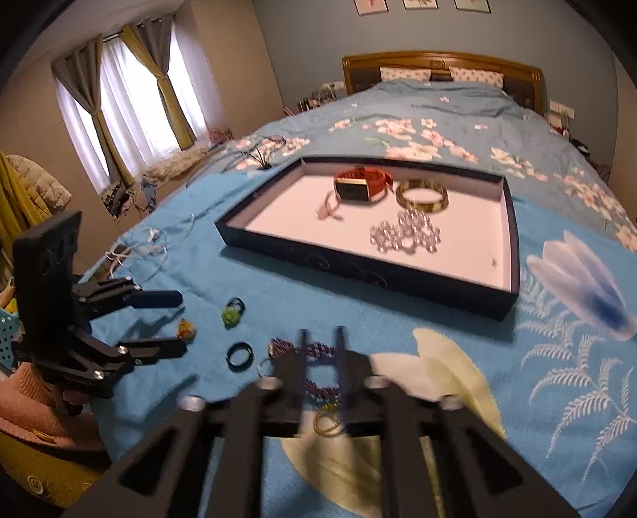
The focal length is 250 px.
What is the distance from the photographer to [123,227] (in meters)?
1.56

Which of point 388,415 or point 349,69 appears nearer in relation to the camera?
point 388,415

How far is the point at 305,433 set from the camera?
118 mm

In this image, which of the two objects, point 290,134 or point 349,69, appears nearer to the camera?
point 290,134

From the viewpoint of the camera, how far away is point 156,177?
1.79m

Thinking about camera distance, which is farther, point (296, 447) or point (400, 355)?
point (400, 355)

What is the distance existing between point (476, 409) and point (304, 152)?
66.8 cm

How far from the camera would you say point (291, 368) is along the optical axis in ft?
0.29

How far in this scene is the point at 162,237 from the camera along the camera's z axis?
35.1cm

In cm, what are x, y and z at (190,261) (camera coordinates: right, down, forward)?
(-15.9, 0.1, 27.8)

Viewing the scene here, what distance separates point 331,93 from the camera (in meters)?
2.15

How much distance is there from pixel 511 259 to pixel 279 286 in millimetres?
200

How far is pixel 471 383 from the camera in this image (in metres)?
0.11

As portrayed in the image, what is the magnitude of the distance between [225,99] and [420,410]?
2795mm

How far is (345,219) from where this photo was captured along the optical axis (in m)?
0.26

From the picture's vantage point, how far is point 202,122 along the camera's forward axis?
89.59 inches

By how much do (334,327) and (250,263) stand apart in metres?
0.12

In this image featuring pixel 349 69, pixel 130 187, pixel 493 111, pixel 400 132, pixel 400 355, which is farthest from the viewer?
pixel 349 69

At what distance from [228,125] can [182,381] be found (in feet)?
8.76

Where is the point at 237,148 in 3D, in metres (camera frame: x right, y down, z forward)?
(-0.383, -0.534, 1.048)

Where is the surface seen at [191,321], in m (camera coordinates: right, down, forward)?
(-0.119, 0.057, 0.204)

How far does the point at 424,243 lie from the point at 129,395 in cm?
31.2

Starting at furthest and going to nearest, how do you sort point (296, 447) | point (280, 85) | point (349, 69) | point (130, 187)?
1. point (280, 85)
2. point (349, 69)
3. point (130, 187)
4. point (296, 447)
